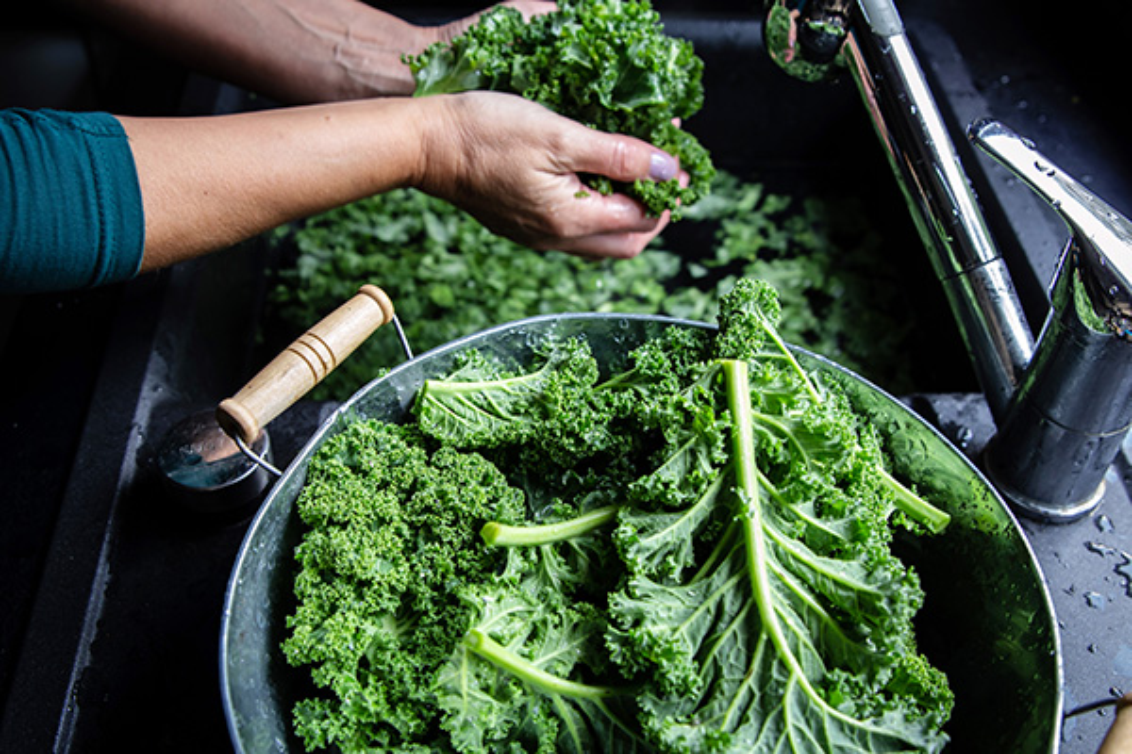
How far off is the colander wire handle at (306, 364) from the kale leaf stem at (753, 509)?
A. 21.7 cm
B. 12.4 cm
A
From this vantage point, how far off is the kale leaf stem at (753, 509)?
A. 52.1 cm
B. 77.7 cm
A
What is the true 3D distance from the point at (657, 191) to the point at (33, 436)?
A. 40.2 cm
B. 21.5 cm
A
